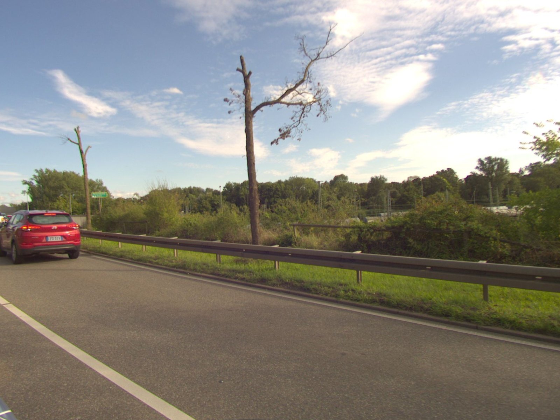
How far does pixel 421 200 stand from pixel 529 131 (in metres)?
3.14

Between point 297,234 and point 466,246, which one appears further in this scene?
point 297,234

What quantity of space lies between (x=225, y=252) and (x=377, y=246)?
4.63 m

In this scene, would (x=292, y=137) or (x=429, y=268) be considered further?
(x=292, y=137)

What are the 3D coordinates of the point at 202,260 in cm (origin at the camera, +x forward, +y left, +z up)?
(949, 214, -135)

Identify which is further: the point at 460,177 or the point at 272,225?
the point at 272,225

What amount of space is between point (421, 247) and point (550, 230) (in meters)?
3.44

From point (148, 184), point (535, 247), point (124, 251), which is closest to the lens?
point (535, 247)

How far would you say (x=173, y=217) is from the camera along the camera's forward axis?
692 inches

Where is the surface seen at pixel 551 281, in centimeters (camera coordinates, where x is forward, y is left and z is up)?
(471, -341, -87)

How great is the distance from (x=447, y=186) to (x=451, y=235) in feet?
5.33

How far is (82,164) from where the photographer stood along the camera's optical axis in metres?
16.2

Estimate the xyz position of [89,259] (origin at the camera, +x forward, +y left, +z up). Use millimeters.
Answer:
(11520, 6568, -1638)

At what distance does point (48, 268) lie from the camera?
31.0 ft

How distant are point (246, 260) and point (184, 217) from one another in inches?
417

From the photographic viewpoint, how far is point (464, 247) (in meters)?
9.06

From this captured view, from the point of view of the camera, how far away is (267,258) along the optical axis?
748cm

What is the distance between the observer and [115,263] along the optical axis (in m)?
10.5

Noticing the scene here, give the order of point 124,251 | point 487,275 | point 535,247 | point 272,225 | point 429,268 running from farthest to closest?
point 272,225 > point 124,251 > point 535,247 > point 429,268 > point 487,275

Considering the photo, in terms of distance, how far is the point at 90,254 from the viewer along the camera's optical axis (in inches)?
503

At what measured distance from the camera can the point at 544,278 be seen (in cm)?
479

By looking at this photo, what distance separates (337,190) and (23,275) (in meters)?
10.4

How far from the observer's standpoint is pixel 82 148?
16276mm
